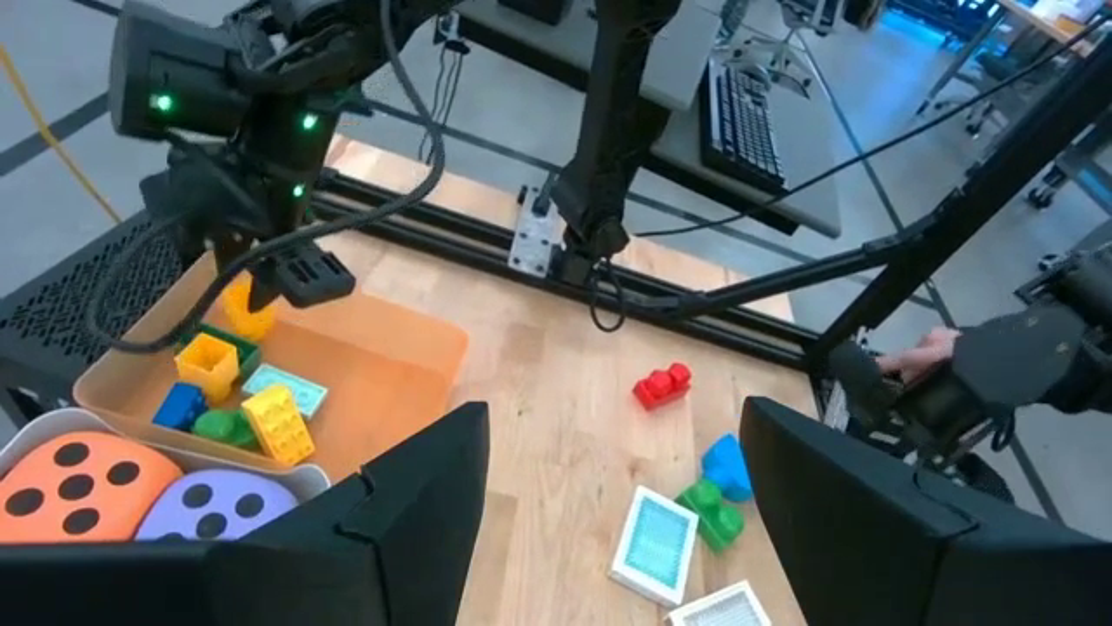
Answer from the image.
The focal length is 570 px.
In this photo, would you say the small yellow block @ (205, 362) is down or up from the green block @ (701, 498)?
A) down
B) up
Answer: B
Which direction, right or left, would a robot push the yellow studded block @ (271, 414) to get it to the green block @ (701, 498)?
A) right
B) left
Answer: A
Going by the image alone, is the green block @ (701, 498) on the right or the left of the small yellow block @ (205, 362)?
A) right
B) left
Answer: A
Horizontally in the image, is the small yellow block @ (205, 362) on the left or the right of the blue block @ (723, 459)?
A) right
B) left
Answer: B
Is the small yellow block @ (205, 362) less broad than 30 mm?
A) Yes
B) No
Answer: B
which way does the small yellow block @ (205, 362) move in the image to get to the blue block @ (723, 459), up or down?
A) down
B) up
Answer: A
